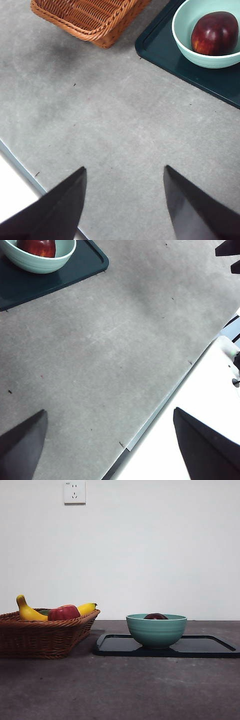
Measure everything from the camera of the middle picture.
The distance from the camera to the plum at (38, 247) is 33 cm.
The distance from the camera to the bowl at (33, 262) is 32 cm.
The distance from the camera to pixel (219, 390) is 45 cm.
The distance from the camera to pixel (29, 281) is 36 cm.
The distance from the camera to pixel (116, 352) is 38 cm.
